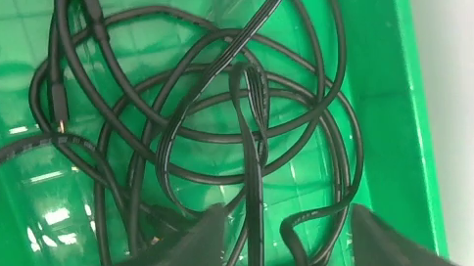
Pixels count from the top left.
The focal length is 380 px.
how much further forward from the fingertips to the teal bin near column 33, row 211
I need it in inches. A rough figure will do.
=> 1 in
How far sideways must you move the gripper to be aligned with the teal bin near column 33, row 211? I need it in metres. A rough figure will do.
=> 0.13 m to the left
